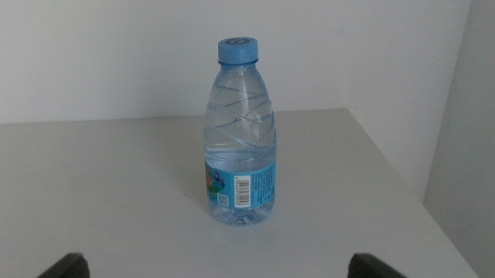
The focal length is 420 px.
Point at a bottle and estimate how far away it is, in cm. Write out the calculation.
Pixel: (239, 132)
Opposite edges: (240, 37), (240, 225)
Size in pixels = 225 − 37 = 188 px
Actual size ≈ 16.8 cm
Depth = focal length × actual size ÷ size in pixels = 420 × 16.8 ÷ 188 = 37.5 cm
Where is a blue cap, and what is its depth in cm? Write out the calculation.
Pixel: (237, 48)
Opposite edges: (218, 51), (257, 51)
Size in pixels = 257 − 218 = 39 px
Actual size ≈ 3.0 cm
Depth = focal length × actual size ÷ size in pixels = 420 × 3.0 ÷ 39 = 32.3 cm
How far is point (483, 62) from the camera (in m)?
0.524
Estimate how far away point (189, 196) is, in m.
0.455
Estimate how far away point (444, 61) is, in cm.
58.4
